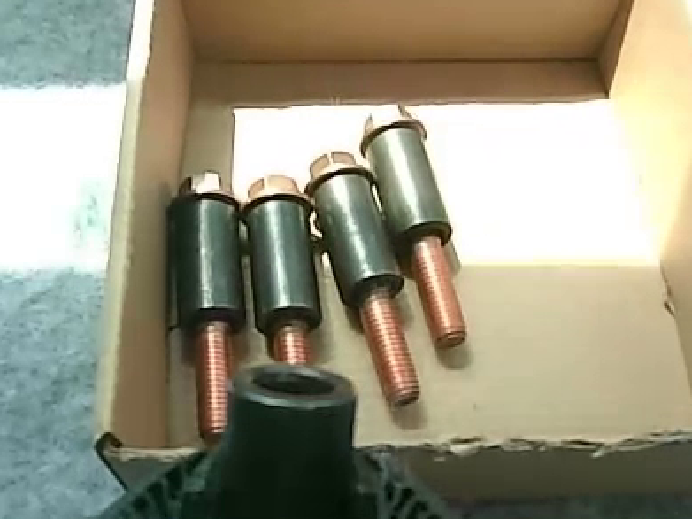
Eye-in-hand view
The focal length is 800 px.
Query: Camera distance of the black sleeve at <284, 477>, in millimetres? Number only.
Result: 115
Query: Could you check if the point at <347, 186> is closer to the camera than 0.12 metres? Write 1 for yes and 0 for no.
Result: 0
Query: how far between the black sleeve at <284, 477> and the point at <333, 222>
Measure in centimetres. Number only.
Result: 11.5
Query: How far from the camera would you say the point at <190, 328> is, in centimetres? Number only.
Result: 20.7
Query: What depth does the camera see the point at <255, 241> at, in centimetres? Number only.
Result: 21.7
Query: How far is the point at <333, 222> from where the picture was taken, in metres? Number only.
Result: 0.222
